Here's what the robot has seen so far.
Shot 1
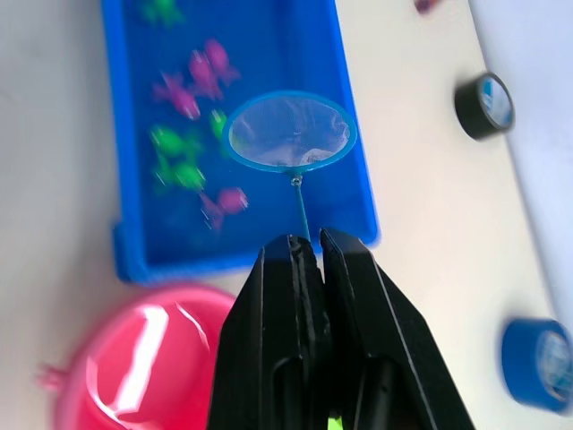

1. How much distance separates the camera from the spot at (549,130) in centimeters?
52.7
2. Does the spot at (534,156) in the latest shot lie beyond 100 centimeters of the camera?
no
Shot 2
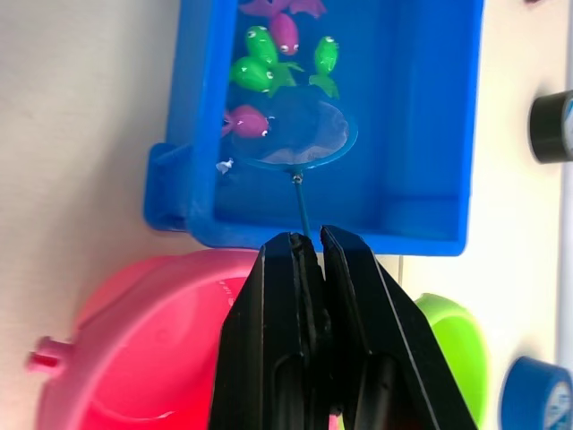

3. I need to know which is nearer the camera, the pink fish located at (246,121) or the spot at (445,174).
pink fish located at (246,121)
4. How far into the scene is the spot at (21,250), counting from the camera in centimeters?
15.5
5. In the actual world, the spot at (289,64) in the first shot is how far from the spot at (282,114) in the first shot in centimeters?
14.6
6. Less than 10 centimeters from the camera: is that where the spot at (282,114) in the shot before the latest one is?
no
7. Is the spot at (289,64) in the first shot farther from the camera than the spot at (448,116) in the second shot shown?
yes
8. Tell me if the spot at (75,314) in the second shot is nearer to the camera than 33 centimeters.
yes
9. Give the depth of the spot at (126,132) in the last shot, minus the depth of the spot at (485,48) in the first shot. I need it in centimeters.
-39.6
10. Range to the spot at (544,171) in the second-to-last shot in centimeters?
54.3
